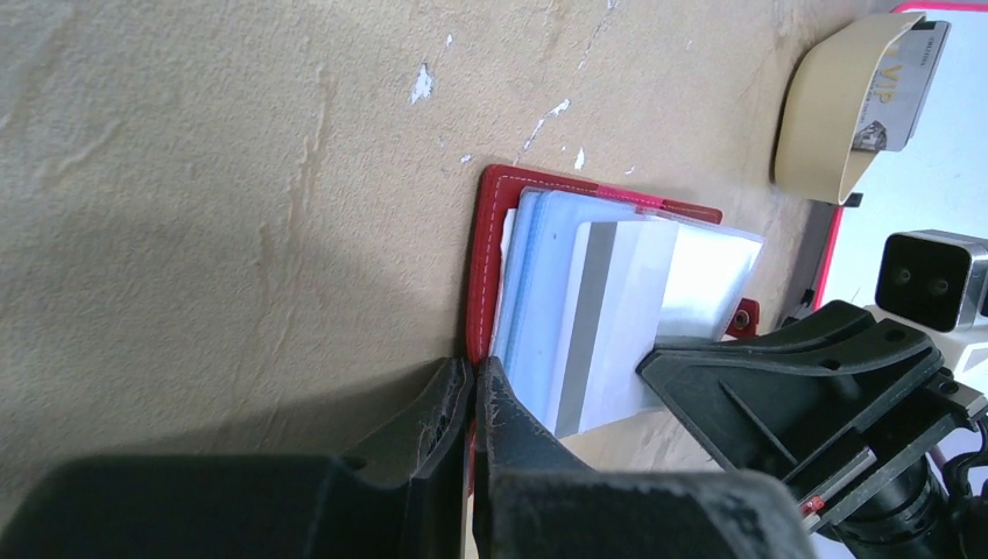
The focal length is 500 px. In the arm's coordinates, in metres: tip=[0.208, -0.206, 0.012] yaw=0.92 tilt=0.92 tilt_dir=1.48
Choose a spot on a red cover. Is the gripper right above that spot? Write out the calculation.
Red cover: pixel (506, 179)
Spot straight below the gripper: (458, 360)
Offset right in the image: about 0.014 m
Offset up in the image: about 0.054 m
Image right, in the arm's axes = (cos(yaw), sin(yaw)) = (cos(0.92), sin(0.92)) = (0.606, 0.796)
Image up, in the arm's axes = (-sin(yaw), cos(yaw)) = (-0.796, 0.606)
Move = offset right * image right + offset up * image up = 0.014 * (0.606, 0.796) + 0.054 * (-0.796, 0.606) = (-0.035, 0.044) m
New position = tip + move = (0.208, -0.206) + (-0.035, 0.044) = (0.173, -0.162) m
Length of the move = sqrt((-0.035)^2 + 0.044^2) = 0.056 m
Lined up (within 0.02 m)? 0.056 >= 0.02, so no
